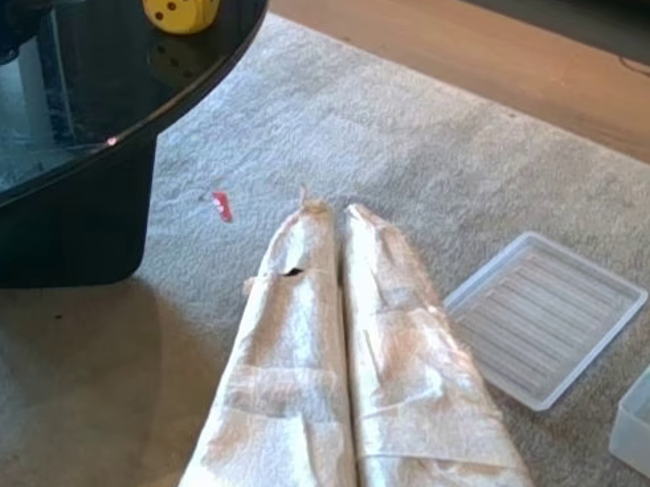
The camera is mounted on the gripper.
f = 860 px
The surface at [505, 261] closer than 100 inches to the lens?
yes
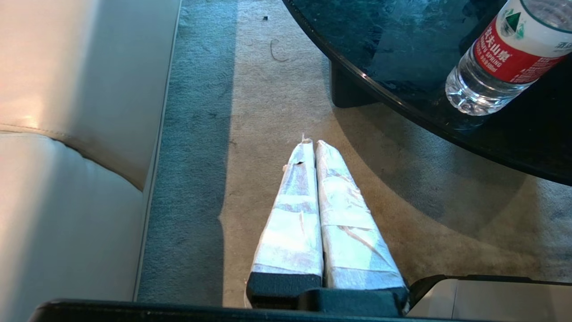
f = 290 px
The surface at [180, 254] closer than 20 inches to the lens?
no
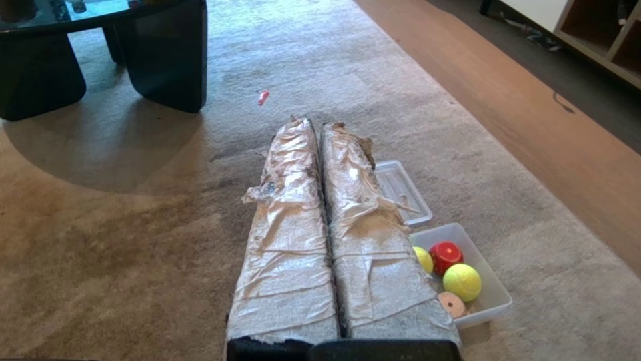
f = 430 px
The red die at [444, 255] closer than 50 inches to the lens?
yes
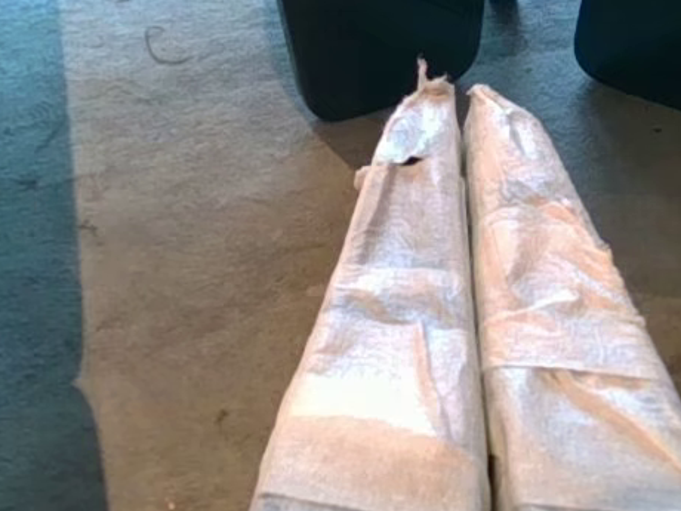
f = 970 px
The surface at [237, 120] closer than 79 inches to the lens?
yes
